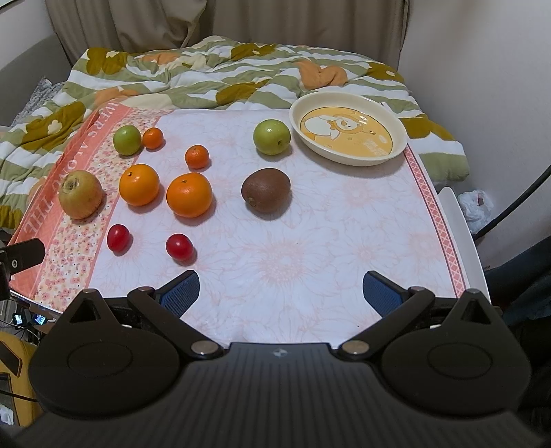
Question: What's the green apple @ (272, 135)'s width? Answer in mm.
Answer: 54 mm

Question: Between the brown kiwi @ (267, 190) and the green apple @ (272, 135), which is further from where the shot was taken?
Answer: the green apple

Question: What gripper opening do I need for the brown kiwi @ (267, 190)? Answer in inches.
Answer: 2.3 in

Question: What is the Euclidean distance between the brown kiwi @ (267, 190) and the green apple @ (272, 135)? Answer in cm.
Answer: 9.8 cm

